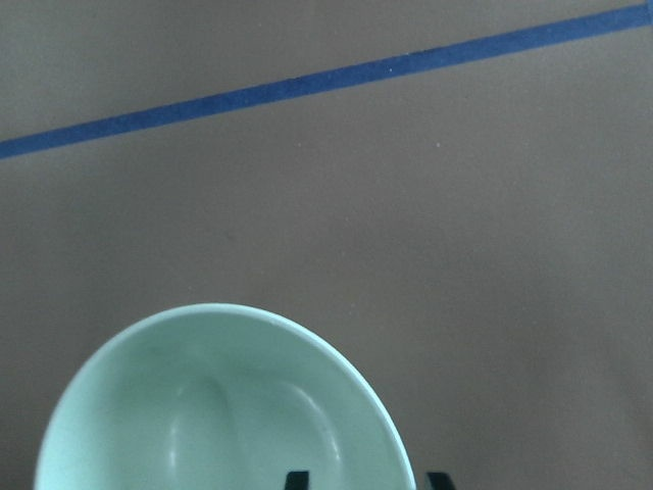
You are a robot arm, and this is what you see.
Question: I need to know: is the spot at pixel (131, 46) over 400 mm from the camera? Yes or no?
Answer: no

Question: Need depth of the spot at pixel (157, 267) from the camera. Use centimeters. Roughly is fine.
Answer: 23 cm

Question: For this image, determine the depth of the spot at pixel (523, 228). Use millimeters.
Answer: 198 mm

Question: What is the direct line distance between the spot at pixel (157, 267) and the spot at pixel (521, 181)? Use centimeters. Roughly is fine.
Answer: 17 cm

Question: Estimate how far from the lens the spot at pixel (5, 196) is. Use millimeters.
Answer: 254 mm

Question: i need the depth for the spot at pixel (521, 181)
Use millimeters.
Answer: 200 mm

